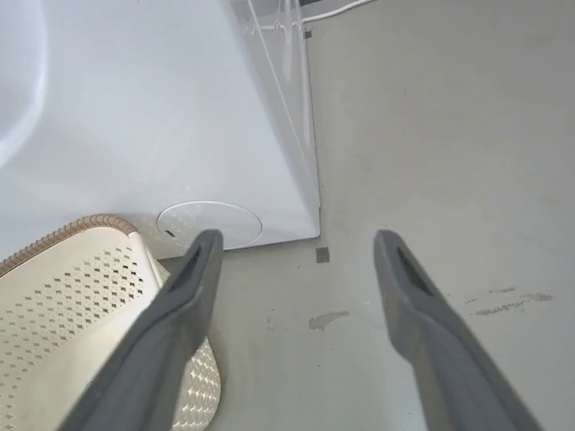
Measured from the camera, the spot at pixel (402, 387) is 376 mm away.
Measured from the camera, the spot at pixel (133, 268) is 450 mm away.
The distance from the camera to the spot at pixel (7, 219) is 392 mm.
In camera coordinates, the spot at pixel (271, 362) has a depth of 419 mm.
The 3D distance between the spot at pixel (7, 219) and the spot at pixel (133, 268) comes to 137 mm.
